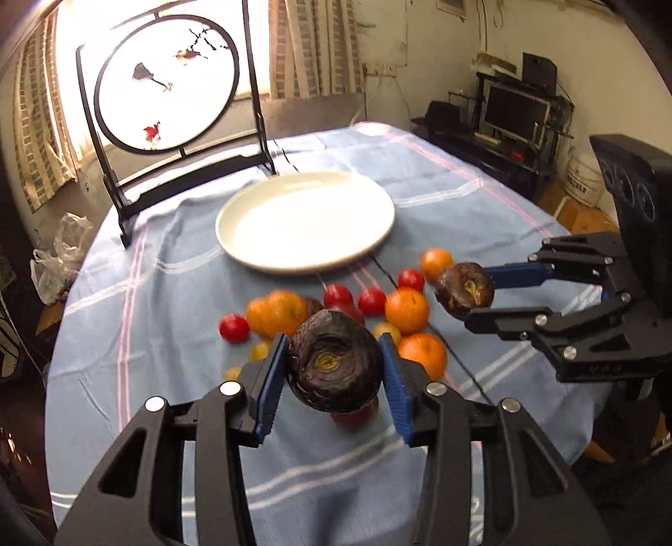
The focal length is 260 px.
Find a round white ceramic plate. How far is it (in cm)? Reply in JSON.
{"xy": [302, 222], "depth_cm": 37.6}
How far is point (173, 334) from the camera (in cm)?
24.5
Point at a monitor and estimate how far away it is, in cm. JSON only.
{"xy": [512, 111], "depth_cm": 95.4}
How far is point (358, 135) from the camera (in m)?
0.690
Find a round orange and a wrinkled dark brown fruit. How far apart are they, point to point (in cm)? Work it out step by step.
Round orange: at (407, 310), depth: about 22.6 cm
Wrinkled dark brown fruit: at (334, 366), depth: about 10.0 cm
Difference across the image: about 6.7 cm
Depth difference = 22.6 - 10.0 = 12.6 cm
Total distance = sqrt(difference across the image^2 + depth difference^2) = sqrt(6.7^2 + 12.6^2) = 14.3 cm
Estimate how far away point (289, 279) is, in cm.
30.4
